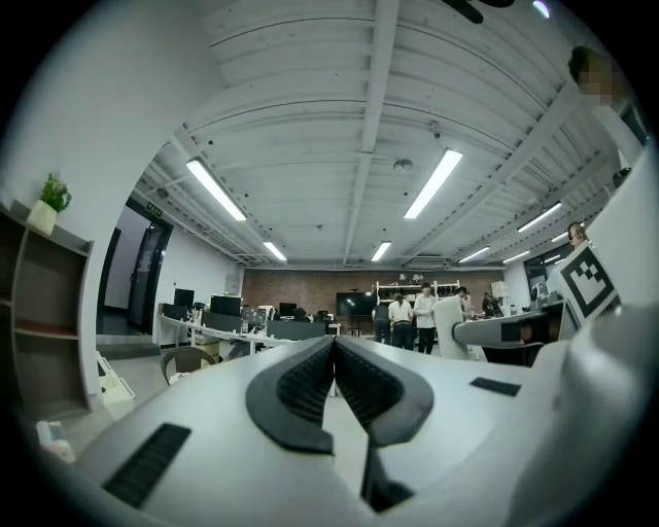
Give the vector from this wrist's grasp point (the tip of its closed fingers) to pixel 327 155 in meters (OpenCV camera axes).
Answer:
(-0.022, -1.258, 1.455)

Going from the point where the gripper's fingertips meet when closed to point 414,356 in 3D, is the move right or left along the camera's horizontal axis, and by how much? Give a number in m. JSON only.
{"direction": "right", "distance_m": 0.036}

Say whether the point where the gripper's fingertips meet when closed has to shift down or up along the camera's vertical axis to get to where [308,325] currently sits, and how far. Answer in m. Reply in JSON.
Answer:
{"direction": "down", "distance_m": 0.765}

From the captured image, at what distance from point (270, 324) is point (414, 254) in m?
3.86

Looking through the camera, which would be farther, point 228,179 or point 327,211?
point 327,211

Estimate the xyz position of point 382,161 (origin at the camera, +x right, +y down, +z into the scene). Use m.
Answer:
(0.643, -1.221, 1.634)

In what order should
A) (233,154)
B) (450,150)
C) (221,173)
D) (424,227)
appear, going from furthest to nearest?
(424,227) → (221,173) → (233,154) → (450,150)

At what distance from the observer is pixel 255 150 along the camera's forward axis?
147.2cm

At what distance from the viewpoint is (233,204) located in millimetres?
1759

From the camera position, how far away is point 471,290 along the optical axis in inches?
155.00

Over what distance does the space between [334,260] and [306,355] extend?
4.51 m

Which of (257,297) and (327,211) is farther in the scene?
(257,297)

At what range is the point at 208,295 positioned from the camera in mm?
3500

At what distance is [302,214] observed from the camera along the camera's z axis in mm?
2752

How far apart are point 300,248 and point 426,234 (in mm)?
3288

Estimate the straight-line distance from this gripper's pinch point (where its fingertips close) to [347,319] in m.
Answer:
4.72

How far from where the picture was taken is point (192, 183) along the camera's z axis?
5.713 ft

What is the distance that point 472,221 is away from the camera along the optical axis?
255.1 centimetres

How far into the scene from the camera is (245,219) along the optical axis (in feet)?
6.90

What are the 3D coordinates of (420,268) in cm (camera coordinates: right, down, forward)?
(275.5, 18.7, 429.8)

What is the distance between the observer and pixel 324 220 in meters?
2.96

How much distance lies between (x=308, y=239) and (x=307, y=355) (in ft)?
12.30

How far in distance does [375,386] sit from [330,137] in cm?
189.6

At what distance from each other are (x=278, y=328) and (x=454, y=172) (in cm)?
318.2

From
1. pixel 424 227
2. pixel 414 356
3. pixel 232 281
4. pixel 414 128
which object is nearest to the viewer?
pixel 414 356

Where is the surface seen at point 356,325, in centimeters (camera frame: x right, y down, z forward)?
(82.6, 192.1, 443.3)

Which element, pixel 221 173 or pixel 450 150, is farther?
pixel 221 173
